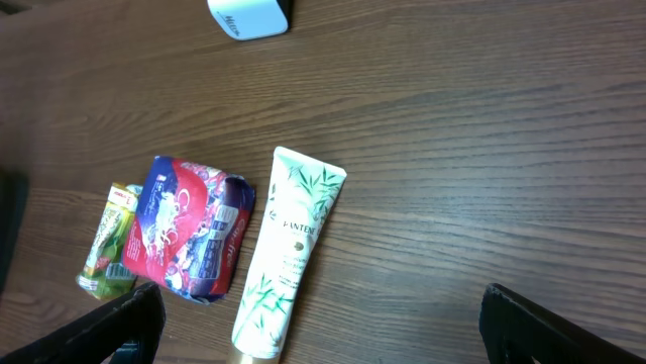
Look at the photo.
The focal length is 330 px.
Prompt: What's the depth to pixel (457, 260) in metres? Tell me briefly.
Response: 0.279 m.

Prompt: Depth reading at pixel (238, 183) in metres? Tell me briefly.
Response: The camera is 0.338 m from pixel (238, 183).

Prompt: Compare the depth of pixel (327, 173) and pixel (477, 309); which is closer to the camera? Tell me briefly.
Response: Pixel (477, 309) is nearer the lens.

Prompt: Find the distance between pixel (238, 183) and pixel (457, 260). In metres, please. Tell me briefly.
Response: roughly 0.220 m

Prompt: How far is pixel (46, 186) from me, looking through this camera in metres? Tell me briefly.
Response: It's 0.530 m away.

